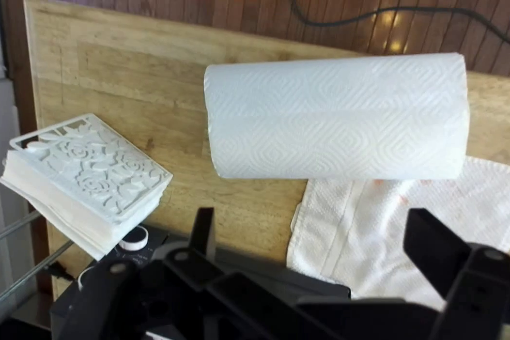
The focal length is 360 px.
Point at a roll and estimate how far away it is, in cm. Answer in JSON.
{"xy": [352, 117], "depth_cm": 38.8}
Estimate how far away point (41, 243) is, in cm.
181.6
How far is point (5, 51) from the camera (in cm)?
156.4
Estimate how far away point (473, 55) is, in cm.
126.1
